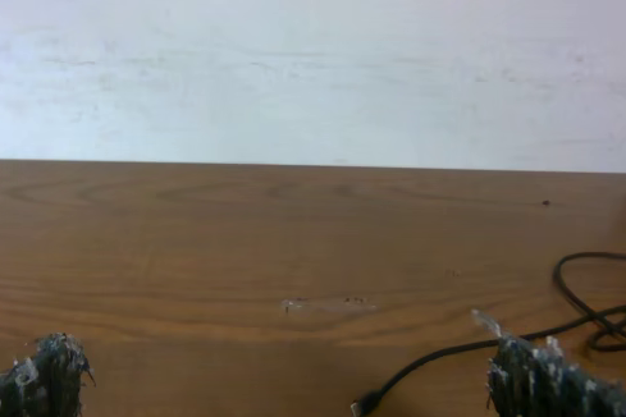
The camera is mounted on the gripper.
Relative to the jaws, the side-to-side position of the faint pale scuff at (324, 305) is 4 cm right.
Ignoring sideways offset, the faint pale scuff at (324, 305) is ahead of the fingertips along the gripper's axis by 23 cm.
